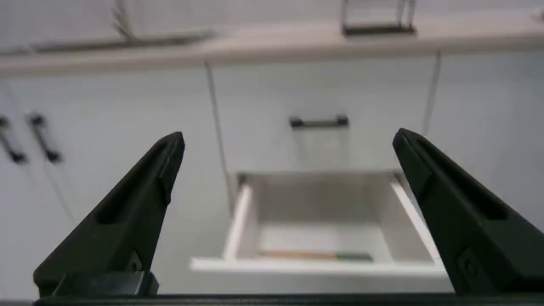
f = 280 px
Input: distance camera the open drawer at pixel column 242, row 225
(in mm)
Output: about 487 millimeters
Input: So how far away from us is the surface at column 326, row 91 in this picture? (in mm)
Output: about 475 millimeters
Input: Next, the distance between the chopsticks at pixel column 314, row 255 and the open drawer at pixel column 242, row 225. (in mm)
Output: about 197 millimeters
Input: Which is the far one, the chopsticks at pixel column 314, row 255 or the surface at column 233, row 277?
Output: the chopsticks at pixel column 314, row 255
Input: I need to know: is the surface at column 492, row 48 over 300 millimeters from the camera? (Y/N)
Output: Y
